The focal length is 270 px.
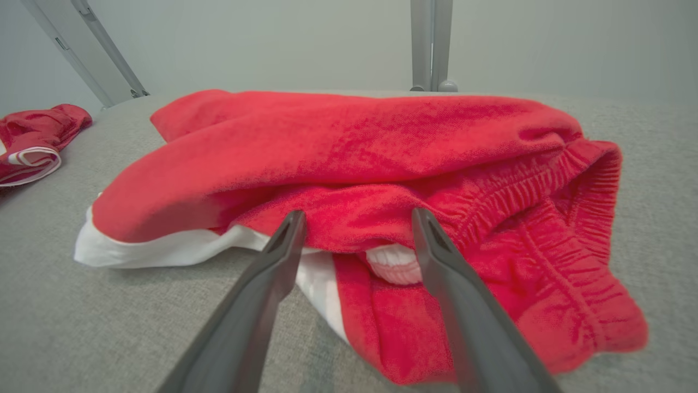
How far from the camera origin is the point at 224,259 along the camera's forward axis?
0.513 ft

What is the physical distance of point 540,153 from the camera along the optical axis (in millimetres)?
117

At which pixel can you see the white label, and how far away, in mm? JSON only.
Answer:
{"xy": [395, 263], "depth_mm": 115}

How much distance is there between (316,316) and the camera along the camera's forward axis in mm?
125

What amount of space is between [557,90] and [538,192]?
49.0cm

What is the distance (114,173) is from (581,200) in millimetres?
363

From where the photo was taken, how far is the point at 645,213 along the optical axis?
0.435 feet

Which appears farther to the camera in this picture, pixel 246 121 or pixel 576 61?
pixel 576 61

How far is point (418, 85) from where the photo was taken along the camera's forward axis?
0.562 m

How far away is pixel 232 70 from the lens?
0.698m

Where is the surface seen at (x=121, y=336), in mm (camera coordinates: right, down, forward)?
(-118, 73, 135)

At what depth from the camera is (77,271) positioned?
17.3 cm

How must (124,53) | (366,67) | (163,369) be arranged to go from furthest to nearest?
(124,53) > (366,67) > (163,369)

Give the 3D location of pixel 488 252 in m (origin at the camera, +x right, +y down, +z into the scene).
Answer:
(0.064, 0.026, 0.121)

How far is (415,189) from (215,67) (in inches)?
30.98

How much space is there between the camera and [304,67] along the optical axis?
0.622 metres

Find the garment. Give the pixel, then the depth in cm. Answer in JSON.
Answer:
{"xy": [382, 163], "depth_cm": 11.8}

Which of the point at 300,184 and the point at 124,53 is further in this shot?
the point at 124,53
